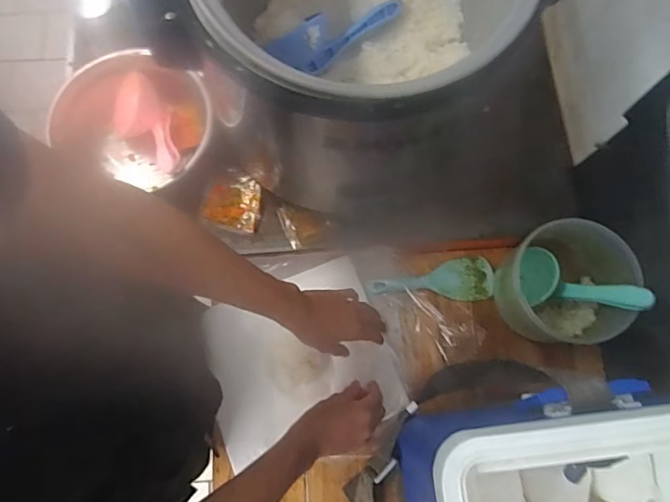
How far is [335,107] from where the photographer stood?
0.43m

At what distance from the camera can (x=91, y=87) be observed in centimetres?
70.4

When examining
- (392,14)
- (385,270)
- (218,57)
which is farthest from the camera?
(385,270)

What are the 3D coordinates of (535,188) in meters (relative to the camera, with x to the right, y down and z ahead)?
(0.309, -0.096, 0.731)

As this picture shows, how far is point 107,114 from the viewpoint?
0.72 m

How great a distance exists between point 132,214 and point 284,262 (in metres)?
0.34

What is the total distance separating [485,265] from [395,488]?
0.36m

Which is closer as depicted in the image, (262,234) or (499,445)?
(499,445)

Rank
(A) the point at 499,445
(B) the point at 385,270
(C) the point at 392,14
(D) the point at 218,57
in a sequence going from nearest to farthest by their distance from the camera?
(A) the point at 499,445 → (D) the point at 218,57 → (C) the point at 392,14 → (B) the point at 385,270

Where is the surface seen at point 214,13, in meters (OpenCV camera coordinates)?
(-0.111, -0.217, 0.434)

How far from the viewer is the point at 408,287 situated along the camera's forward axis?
725 millimetres

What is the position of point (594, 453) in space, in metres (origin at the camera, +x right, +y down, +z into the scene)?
(0.204, 0.159, 0.374)

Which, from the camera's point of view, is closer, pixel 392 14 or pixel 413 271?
pixel 392 14

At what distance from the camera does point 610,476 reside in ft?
1.75

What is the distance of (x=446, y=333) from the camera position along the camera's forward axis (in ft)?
2.32

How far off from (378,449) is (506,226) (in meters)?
0.38

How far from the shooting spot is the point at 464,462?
0.36m

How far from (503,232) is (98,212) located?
55.3cm

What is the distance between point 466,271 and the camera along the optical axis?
74.4cm

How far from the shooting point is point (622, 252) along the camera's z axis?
608 mm

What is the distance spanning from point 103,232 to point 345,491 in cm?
48.8

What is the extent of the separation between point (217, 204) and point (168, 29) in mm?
288
